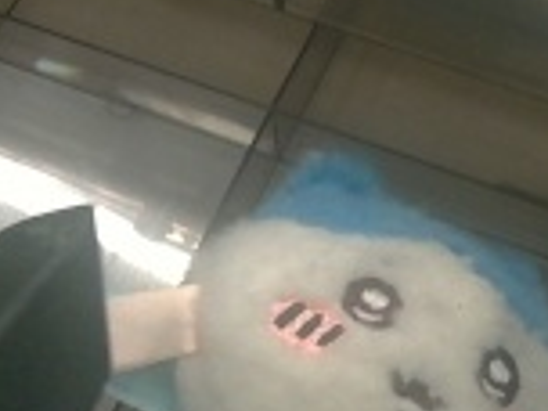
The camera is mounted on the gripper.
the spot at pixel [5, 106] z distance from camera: 17.0 cm
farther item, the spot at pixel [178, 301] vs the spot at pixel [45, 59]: The spot at pixel [45, 59]
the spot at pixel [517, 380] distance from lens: 10.7 cm
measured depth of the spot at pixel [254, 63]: 17.1 cm
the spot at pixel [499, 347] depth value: 10.7 cm
